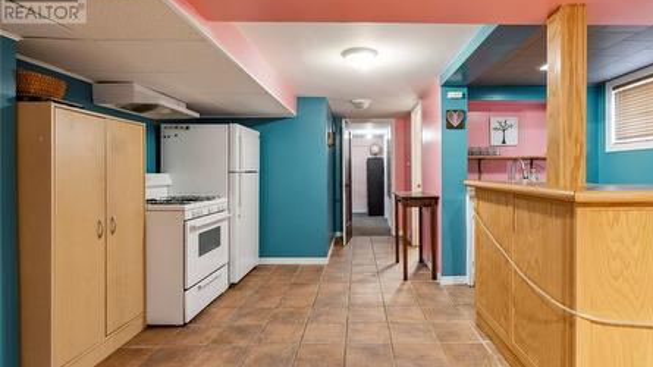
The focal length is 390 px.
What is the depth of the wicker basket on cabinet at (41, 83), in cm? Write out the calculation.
Edge pixels: (16, 84), (67, 85)
Actual size ≈ 29.3 cm
Size in pixels = sqrt((67 - 16)^2 + (85 - 84)^2) = 51 px
Distance = focal length * actual size / size in pixels = 390 * 29.3 / 51 = 224.1 cm
